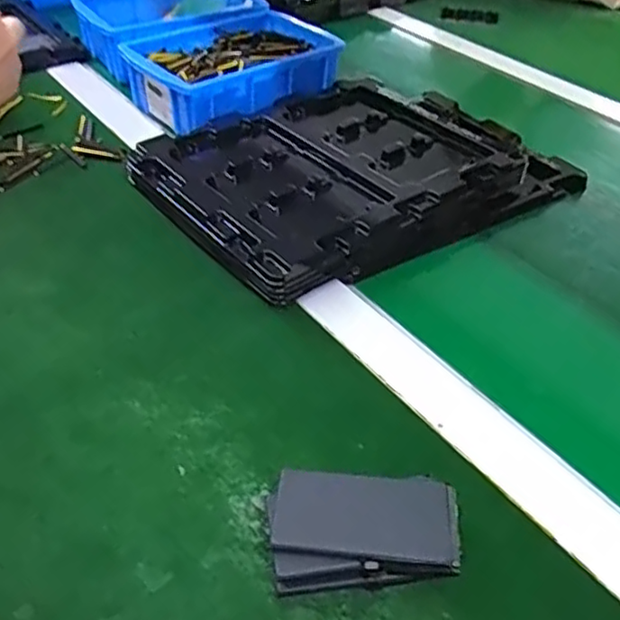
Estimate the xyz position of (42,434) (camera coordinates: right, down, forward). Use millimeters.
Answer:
(-152, 71, 375)

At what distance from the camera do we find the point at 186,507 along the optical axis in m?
0.342

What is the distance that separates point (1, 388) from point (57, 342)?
0.160 ft

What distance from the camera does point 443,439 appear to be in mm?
378

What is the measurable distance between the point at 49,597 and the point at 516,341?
327mm

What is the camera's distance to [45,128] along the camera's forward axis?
25.40 inches

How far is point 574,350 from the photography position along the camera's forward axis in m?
0.460

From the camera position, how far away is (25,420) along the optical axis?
1.256ft

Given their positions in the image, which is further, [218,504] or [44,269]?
[44,269]

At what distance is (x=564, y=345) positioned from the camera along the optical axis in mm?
460

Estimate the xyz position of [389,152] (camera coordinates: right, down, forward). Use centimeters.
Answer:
(6.9, -13.5, 56.6)

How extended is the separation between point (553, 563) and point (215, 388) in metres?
0.208

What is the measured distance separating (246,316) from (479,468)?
7.15 inches

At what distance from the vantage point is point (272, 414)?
0.387 meters

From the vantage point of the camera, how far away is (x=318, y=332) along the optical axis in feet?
1.451

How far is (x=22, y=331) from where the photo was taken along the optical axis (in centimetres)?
43.7

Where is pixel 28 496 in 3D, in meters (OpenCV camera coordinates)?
(-0.148, 0.098, 0.345)

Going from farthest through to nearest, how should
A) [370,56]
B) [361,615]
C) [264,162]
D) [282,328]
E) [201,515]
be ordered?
[370,56]
[264,162]
[282,328]
[201,515]
[361,615]

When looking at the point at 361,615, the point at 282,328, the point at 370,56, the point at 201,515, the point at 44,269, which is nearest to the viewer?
the point at 361,615

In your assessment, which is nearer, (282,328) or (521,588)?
(521,588)

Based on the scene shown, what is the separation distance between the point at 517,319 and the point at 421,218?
106 millimetres

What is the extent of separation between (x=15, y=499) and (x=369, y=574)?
18.6 cm

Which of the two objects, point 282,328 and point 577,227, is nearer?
point 282,328
